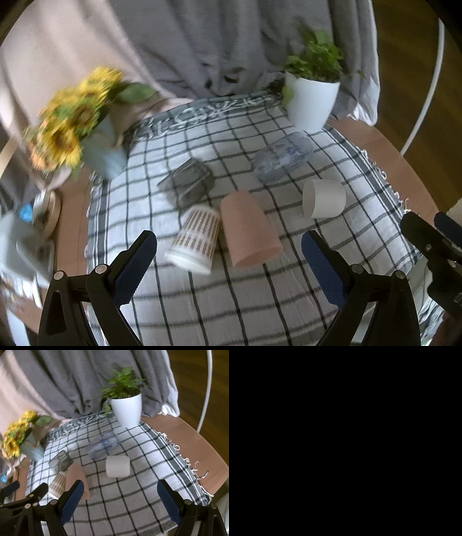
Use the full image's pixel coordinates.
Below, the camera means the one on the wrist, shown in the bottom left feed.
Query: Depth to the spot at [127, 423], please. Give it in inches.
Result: About 18.2 inches
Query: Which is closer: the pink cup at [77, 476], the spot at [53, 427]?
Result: The pink cup at [77, 476]
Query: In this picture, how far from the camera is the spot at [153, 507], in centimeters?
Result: About 22.0 centimeters
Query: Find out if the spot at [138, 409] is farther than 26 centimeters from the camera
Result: Yes
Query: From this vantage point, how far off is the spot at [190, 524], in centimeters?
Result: About 3.6 centimeters
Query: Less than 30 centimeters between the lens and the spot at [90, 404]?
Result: No
